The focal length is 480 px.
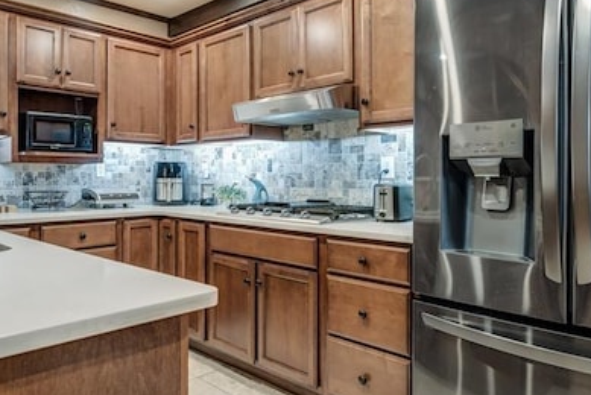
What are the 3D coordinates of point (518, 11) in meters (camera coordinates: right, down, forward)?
(0.67, -0.56, 1.57)

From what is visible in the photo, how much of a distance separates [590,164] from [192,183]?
304cm

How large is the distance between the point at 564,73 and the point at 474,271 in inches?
25.3

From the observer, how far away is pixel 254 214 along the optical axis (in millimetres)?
2854

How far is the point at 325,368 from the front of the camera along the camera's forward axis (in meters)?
2.34

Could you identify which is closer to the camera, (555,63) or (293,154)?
(555,63)

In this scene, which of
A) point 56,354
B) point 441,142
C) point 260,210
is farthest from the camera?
point 260,210

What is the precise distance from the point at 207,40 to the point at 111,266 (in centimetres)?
263

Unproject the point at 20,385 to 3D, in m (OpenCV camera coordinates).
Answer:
(-0.42, 0.29, 0.68)

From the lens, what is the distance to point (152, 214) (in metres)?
3.18

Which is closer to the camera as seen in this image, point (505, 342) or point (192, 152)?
point (505, 342)

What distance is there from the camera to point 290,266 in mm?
2475

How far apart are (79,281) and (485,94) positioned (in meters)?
1.35

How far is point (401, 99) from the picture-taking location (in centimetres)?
244

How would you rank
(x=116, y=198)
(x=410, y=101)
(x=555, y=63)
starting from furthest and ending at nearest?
(x=116, y=198) > (x=410, y=101) > (x=555, y=63)

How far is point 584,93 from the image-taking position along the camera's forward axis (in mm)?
1427

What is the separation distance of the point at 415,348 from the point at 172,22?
328 cm

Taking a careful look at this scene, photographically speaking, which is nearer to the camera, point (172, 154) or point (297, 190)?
point (297, 190)

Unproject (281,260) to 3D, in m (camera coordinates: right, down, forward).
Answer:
(-0.08, 0.33, 2.51)

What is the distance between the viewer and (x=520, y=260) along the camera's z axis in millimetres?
1576

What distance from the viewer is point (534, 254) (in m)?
1.56

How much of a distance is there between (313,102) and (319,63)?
0.31 m

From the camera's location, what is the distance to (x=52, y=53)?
3.04m
